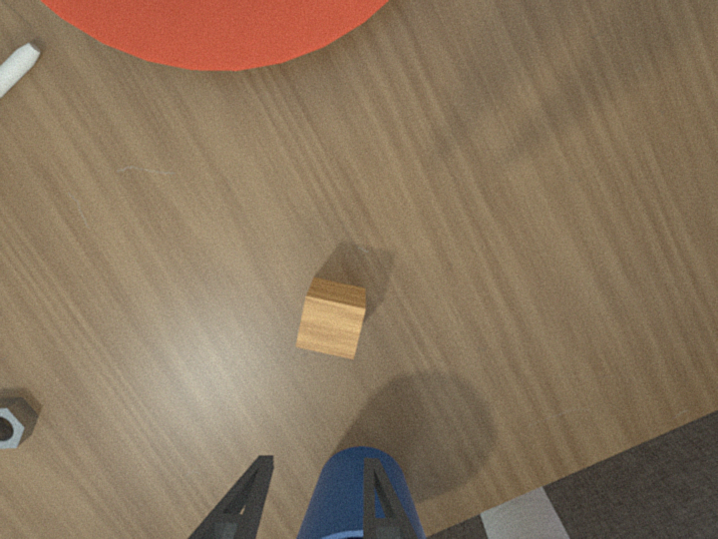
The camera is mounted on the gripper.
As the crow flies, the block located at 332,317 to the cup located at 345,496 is 9.1 centimeters.
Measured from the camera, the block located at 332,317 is 24.1 centimeters away.
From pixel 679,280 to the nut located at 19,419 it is 38.6 centimeters.
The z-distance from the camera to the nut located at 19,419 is 28.4 centimeters.
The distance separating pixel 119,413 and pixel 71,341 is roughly 5.2 centimeters.
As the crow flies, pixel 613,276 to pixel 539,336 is 5.2 centimeters.
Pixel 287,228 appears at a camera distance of 26.9 centimeters.
